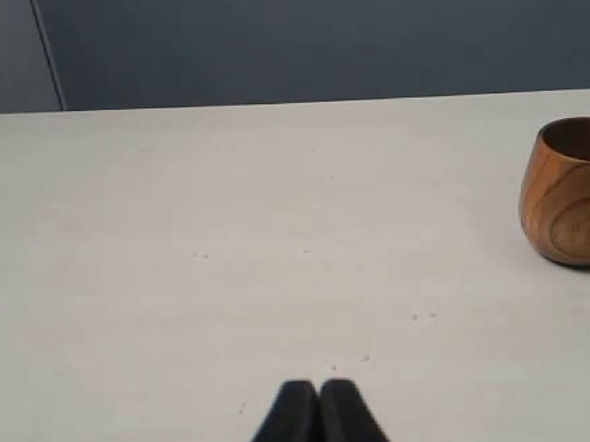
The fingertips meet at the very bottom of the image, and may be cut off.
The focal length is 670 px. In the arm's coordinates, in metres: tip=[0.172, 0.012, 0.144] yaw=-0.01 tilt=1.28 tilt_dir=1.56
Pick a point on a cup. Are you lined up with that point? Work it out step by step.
Cup: pixel (587, 182)
Going straight down, the gripper lands: below the picture
Offset right in the picture ≈ 0.158 m
Offset up in the picture ≈ 0.254 m
Picture right, in the arm's axes = (cos(yaw), sin(yaw)) = (cos(-0.01), sin(-0.01)) = (1.000, -0.010)
Picture up, in the arm's axes = (-sin(yaw), cos(yaw)) = (0.010, 1.000)
Move = offset right × picture right + offset up × picture up = 0.158 × (1.000, -0.010) + 0.254 × (0.010, 1.000) = (0.161, 0.252) m
Goal = tip + move = (0.172, 0.012) + (0.161, 0.252) = (0.333, 0.264) m
Length of the move = √(0.161² + 0.252²) = 0.299 m
Lined up (within 0.02 m)? 0.299 ≥ 0.02, so no
